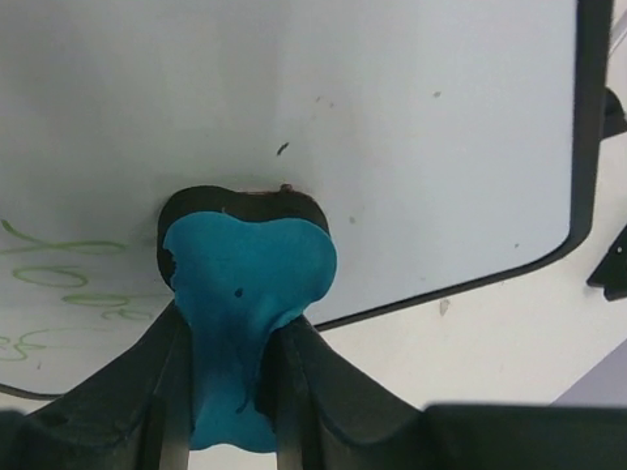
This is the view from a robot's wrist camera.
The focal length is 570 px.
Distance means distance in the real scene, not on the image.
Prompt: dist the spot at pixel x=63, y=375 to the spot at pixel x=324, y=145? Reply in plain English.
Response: The spot at pixel x=324, y=145 lies at a distance from the spot at pixel x=63, y=375 of about 146 mm.

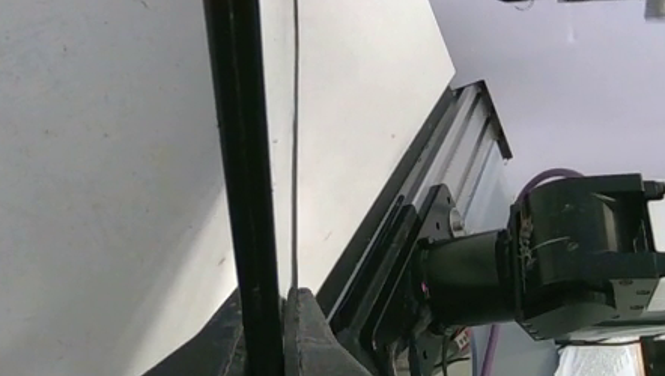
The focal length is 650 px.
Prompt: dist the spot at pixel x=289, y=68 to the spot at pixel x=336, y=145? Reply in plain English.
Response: The spot at pixel x=336, y=145 lies at a distance from the spot at pixel x=289, y=68 of about 58 mm.

